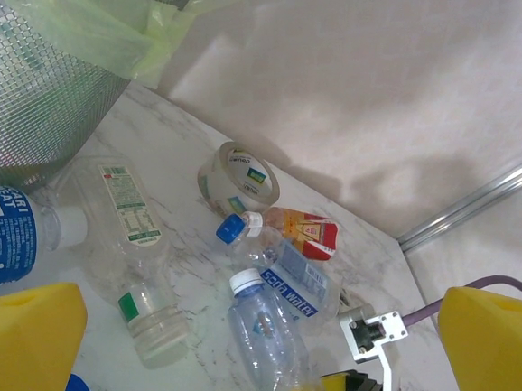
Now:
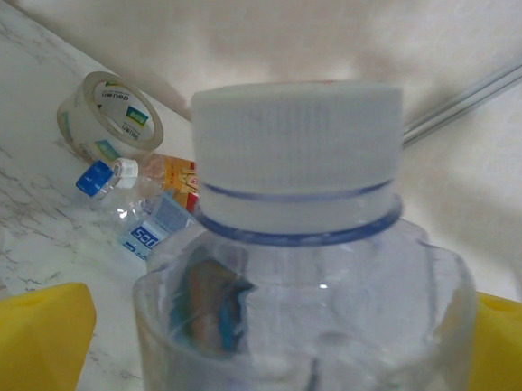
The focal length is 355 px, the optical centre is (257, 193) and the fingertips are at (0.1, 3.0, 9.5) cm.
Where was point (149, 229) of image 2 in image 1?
[276, 272]
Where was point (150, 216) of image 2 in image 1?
[276, 260]
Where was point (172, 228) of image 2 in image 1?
[295, 270]
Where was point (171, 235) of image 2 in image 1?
[293, 277]
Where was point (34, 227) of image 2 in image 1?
[188, 268]
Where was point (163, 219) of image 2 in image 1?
[286, 263]
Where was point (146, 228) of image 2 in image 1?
[273, 271]
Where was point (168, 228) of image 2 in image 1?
[291, 271]
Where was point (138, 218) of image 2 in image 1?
[267, 261]
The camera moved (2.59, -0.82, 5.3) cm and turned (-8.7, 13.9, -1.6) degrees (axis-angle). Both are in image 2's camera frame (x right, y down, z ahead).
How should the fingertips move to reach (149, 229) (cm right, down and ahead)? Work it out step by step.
Match in image 1: (276, 272)
Lens distortion: small
Without the rotation = (276, 272) rotated by (8.7, -13.9, 1.6) degrees = (188, 217)
Shift in x = 188 - 149 = 39 px
Pixels from centre = 188 - 257 = -69 px
Depth = (focal length * move right - pixels from centre * move ahead) / shift = (355 * 2.59 - (-69) * 5.3) / 39 = (919.45 - (-365.7)) / 39 = 1285.15 / 39 = 33.0 cm
Right of the camera = (x - centre x) * depth / focal length = (149 - 257) * 33.0 / 355 = -10.0 cm
Down from the camera = (y - centre y) * depth / focal length = (229 - 193) * 33.0 / 355 = 3.3 cm
Offset = (right, down, depth) - fingertips = (-10.0, 3.3, 33.0) - (0.1, 3.0, 9.5) = (-10.1, 0.3, 23.5) cm
Between the fingers? no
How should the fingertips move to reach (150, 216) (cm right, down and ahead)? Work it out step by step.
Match in image 1: (276, 260)
Lens distortion: small
Without the rotation = (276, 260) rotated by (8.7, -13.9, 1.6) degrees = (188, 205)
Shift in x = 188 - 150 = 38 px
Pixels from centre = 188 - 257 = -69 px
Depth = (focal length * move right - pixels from centre * move ahead) / shift = (355 * 2.59 - (-69) * 5.3) / 38 = (919.45 - (-365.7)) / 38 = 1285.15 / 38 = 33.8 cm
Right of the camera = (x - centre x) * depth / focal length = (150 - 257) * 33.8 / 355 = -10.2 cm
Down from the camera = (y - centre y) * depth / focal length = (216 - 193) * 33.8 / 355 = 2.2 cm
Offset = (right, down, depth) - fingertips = (-10.2, 2.2, 33.8) - (0.1, 3.0, 9.5) = (-10.3, -0.8, 24.3) cm
Between the fingers? no
